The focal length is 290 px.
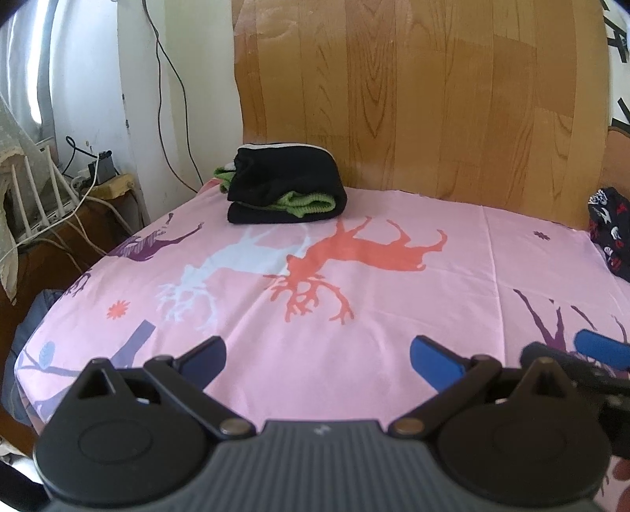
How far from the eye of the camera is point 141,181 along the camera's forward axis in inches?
21.60

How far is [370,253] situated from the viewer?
1.136ft

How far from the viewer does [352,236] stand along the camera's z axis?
0.38 metres

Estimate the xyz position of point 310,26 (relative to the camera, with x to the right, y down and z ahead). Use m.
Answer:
(-0.021, -0.448, 0.397)

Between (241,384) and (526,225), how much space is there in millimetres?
503

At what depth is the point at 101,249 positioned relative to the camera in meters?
0.49

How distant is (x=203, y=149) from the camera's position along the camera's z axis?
0.61 m

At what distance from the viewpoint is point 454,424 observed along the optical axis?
2.21 inches

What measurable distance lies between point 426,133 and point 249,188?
33.0cm

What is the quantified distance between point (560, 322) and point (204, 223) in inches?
19.49

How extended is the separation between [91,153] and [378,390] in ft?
2.64

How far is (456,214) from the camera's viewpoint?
0.45 m

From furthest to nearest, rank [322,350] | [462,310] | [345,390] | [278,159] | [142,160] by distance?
[142,160] > [278,159] > [462,310] > [322,350] > [345,390]

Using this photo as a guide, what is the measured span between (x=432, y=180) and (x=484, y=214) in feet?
0.40

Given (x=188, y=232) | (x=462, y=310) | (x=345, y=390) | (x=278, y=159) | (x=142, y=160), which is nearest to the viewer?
(x=345, y=390)

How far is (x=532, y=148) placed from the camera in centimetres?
40.1

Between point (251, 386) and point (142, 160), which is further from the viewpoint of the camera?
point (142, 160)

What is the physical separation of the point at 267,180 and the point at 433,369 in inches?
15.08

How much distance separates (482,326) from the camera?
0.24 metres

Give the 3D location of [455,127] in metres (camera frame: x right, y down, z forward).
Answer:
(0.241, -0.258, 0.441)

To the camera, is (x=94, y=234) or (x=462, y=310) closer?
(x=462, y=310)

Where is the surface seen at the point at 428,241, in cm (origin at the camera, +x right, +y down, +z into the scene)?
(14.2, -3.9, 37.0)

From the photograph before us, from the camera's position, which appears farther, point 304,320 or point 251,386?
point 304,320
